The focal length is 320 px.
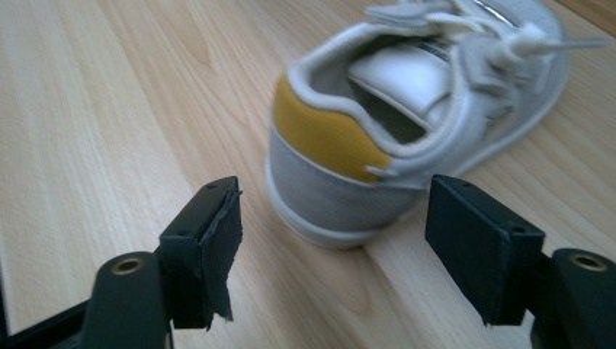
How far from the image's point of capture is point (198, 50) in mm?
190

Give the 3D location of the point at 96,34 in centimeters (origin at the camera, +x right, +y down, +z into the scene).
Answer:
(-13.4, -8.9, 19.9)

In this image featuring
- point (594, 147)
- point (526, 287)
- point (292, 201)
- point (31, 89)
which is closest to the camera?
point (526, 287)

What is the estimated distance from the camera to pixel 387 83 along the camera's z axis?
118 mm

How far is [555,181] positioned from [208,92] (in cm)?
17.8

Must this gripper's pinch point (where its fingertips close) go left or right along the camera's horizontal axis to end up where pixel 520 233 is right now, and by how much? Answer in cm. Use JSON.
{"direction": "right", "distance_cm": 3.4}

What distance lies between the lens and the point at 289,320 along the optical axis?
120 mm

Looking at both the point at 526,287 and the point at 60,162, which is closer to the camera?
the point at 526,287

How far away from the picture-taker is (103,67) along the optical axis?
18.6 centimetres

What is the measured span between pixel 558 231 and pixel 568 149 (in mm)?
45

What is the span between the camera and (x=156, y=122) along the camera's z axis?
16.6 centimetres

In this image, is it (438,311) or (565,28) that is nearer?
(438,311)

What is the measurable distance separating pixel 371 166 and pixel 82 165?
14.5cm

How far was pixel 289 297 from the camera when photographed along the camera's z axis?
0.12m

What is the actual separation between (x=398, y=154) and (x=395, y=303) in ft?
0.22

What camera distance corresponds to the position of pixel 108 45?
194 mm

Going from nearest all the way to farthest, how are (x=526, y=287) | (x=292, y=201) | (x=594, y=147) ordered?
(x=526, y=287) → (x=292, y=201) → (x=594, y=147)

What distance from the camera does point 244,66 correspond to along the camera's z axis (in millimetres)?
183

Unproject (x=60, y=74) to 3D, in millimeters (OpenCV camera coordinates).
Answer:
(-145, -58, 184)

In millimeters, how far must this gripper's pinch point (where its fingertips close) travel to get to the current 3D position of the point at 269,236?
39

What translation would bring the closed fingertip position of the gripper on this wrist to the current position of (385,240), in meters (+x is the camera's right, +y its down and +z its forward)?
(0.024, 0.021, 0.020)

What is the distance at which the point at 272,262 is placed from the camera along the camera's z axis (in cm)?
13.0

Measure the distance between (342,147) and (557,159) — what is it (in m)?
0.13

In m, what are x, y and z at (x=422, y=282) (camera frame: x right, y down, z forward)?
(0.045, 0.043, 0.125)

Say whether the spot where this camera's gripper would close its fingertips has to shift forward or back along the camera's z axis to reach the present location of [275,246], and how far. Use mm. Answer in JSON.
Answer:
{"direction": "forward", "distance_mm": 20}

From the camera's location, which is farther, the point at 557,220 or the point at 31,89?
the point at 31,89
